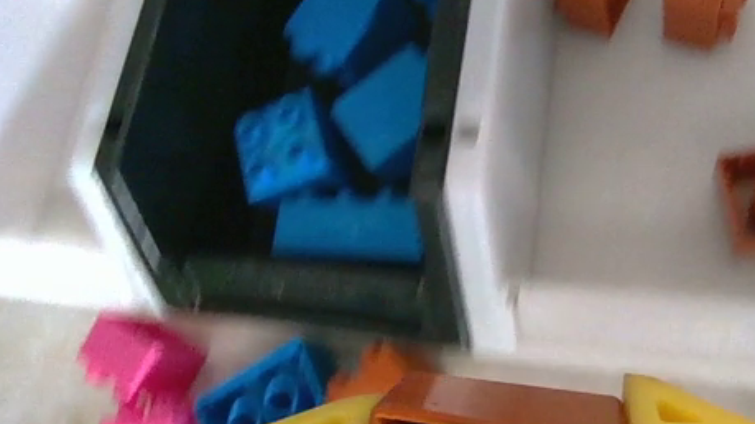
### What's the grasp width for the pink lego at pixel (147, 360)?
Roughly 0.031 m.

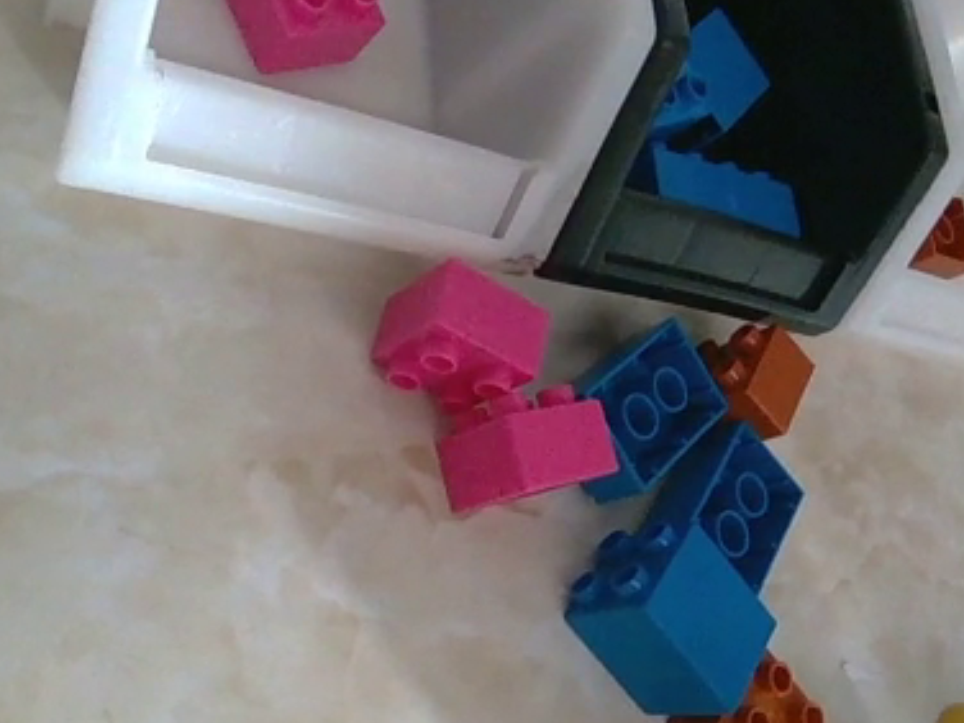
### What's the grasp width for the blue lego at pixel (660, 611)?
Roughly 0.053 m.

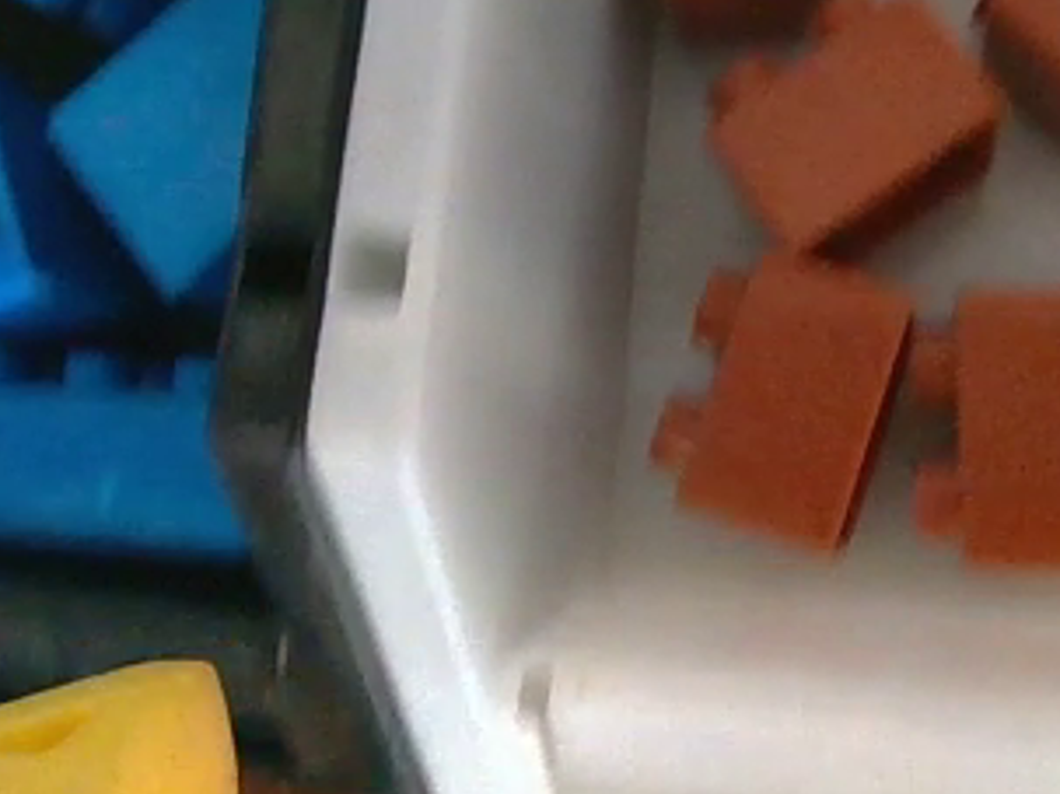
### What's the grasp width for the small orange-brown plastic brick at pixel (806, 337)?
Roughly 0.020 m.

